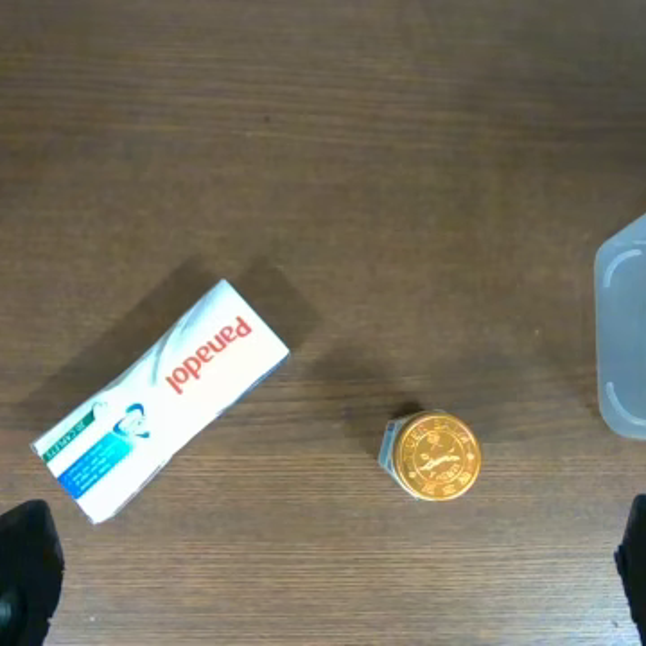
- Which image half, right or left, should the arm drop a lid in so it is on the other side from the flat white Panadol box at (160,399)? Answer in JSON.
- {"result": "right"}
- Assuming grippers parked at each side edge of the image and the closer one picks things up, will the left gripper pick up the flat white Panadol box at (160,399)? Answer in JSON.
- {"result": "yes"}
